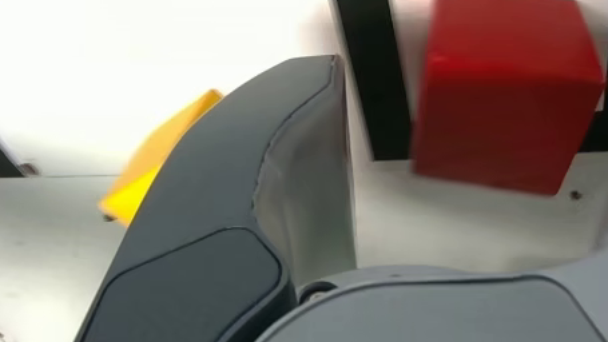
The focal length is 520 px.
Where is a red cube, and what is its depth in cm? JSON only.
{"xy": [507, 86], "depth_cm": 12.0}
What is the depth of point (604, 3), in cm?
14.4
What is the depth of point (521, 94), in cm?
12.1
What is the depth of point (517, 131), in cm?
12.8
